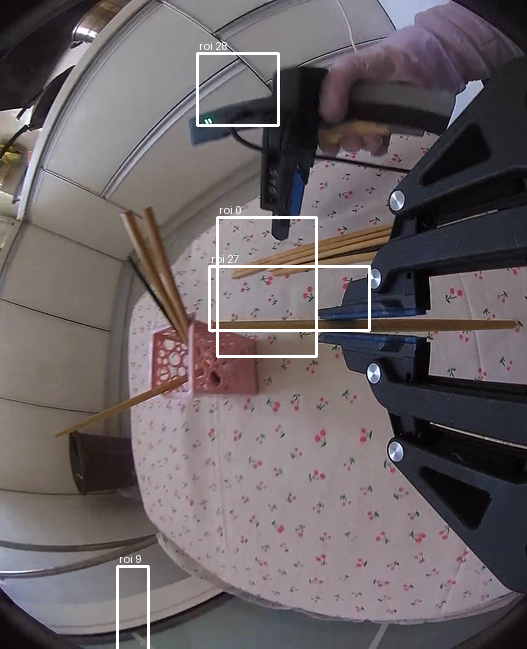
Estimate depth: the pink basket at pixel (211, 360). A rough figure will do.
Depth: 23 cm.

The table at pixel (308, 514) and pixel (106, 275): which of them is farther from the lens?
Pixel (106, 275) is farther.

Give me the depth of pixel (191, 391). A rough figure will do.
Estimated at 20 cm.

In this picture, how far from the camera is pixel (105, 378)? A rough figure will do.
Its depth is about 100 cm.

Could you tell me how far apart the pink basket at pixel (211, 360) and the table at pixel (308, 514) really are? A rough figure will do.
I get 19 cm.

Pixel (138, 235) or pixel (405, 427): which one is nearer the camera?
That's pixel (405, 427).

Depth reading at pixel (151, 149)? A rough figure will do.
I'd estimate 61 cm.

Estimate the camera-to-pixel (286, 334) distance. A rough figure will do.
28 cm from the camera.

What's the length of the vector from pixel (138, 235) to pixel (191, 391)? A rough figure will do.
Around 13 cm, point to point.

